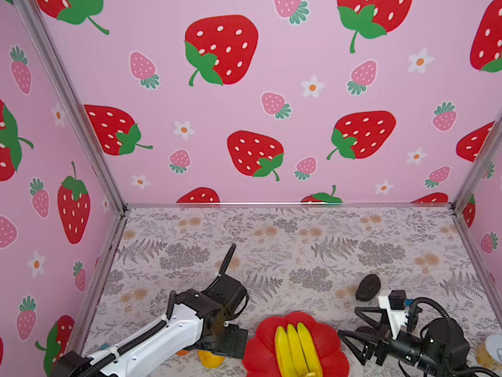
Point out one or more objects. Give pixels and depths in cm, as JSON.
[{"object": "dark avocado", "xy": [368, 286], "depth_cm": 99.5}]
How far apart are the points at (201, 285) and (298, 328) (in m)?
0.320
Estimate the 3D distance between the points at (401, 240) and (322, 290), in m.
0.333
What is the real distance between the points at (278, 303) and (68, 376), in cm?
62.8
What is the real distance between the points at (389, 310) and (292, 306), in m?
0.355
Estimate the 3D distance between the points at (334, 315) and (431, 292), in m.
0.296
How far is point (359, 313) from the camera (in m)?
0.804
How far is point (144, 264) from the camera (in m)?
1.090
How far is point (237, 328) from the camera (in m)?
0.784
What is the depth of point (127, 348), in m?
0.479
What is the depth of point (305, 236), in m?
1.158
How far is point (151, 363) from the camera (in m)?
0.511
